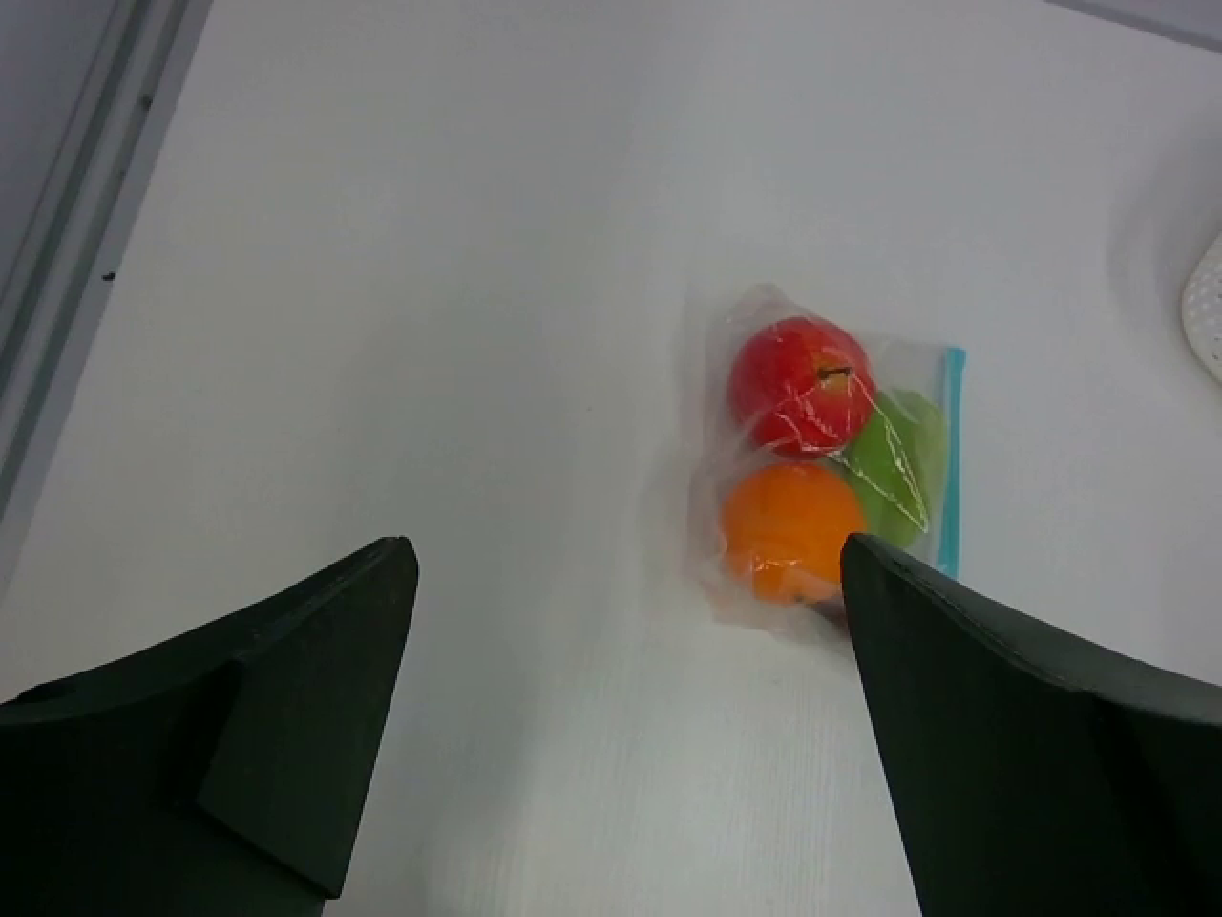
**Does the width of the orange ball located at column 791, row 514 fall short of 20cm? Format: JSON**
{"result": true}

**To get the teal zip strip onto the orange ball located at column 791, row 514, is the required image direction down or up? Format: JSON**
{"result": "down"}

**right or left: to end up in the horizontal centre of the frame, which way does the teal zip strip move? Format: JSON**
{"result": "left"}

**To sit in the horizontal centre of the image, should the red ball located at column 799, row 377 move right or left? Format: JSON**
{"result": "left"}

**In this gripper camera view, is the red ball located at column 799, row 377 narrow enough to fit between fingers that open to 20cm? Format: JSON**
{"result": true}

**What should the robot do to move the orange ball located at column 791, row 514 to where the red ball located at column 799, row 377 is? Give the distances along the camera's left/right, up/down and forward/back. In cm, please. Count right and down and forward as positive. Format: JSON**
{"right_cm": 0.6, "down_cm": -7.0, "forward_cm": 1.0}

